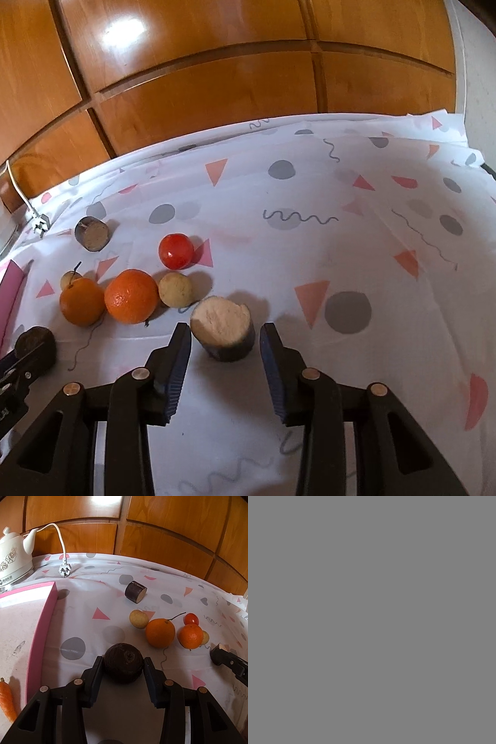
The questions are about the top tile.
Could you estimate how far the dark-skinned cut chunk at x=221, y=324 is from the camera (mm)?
107 mm
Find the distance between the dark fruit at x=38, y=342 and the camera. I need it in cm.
11.5 cm
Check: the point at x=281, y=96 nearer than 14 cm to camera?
No
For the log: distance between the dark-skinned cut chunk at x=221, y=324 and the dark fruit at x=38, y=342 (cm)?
15.1 cm
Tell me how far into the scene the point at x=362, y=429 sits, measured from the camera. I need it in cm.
5.3 cm
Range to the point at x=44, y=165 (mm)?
326 mm
